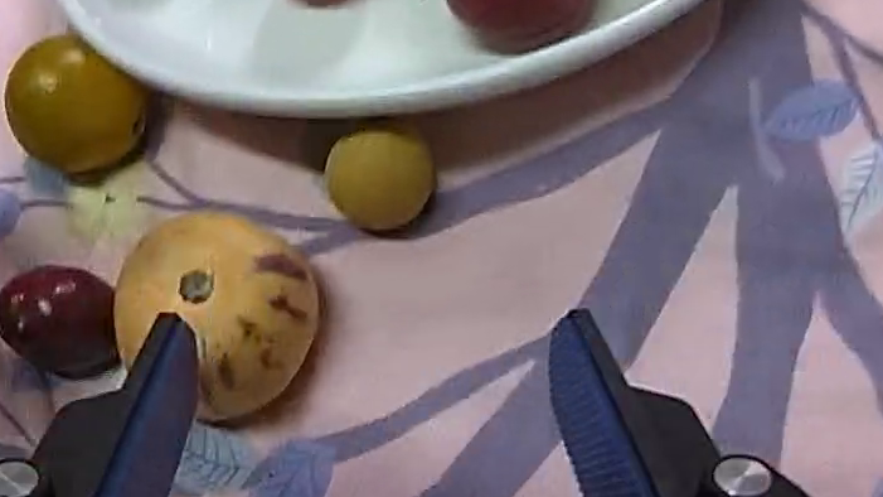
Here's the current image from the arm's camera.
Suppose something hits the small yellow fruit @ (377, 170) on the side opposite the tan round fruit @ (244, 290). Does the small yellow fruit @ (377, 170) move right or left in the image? Left.
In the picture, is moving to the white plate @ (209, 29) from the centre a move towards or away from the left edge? Towards.
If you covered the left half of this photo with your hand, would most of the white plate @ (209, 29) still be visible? No.
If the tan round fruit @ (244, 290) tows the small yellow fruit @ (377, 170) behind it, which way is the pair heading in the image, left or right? Left.
